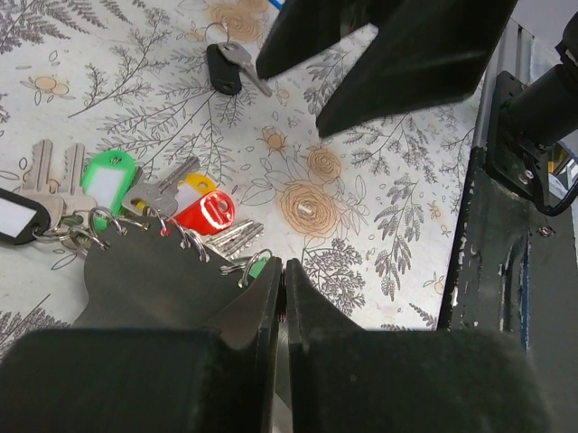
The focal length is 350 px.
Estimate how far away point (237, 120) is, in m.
0.232
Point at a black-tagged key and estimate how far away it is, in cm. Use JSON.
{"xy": [24, 218], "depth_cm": 15.3}
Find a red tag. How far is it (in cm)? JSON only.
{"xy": [209, 216], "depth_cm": 18.4}
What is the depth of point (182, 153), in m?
0.203
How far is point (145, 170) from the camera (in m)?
0.189
